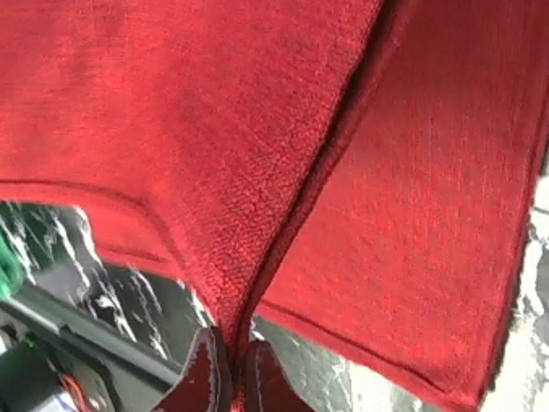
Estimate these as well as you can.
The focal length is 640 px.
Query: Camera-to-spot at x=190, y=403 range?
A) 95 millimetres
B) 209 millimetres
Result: A
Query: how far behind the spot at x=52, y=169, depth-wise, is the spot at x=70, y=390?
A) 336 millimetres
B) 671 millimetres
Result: A
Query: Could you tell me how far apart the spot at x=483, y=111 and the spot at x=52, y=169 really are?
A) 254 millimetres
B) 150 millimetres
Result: B
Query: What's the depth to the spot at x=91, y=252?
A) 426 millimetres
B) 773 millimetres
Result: A
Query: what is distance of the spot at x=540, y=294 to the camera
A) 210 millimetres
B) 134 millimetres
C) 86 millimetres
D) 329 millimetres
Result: A
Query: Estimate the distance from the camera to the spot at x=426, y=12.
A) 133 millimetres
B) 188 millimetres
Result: B
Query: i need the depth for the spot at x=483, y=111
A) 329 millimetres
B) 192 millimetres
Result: B
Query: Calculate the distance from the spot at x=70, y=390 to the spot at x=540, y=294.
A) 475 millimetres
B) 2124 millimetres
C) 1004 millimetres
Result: A
